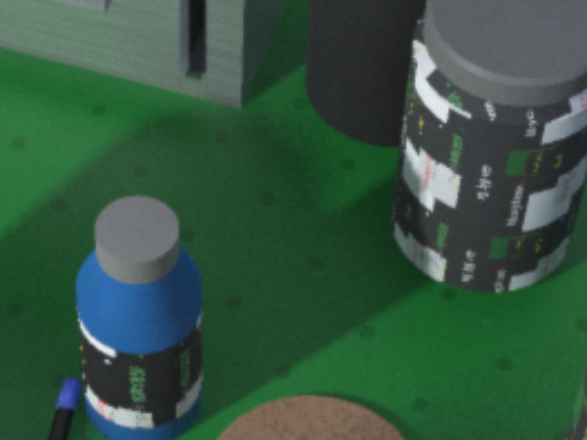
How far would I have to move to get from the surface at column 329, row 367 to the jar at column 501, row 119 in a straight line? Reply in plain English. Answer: Going straight from the surface at column 329, row 367 to the jar at column 501, row 119 covers 13 centimetres.
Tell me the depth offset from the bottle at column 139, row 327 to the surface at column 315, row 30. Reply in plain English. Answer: The distance from the camera to the surface at column 315, row 30 exceeds that to the bottle at column 139, row 327 by 14 centimetres.
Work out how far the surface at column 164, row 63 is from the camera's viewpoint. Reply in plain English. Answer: From the look of it, the surface at column 164, row 63 is 85 centimetres from the camera.
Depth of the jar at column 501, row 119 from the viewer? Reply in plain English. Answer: The distance from the camera to the jar at column 501, row 119 is 73 centimetres.
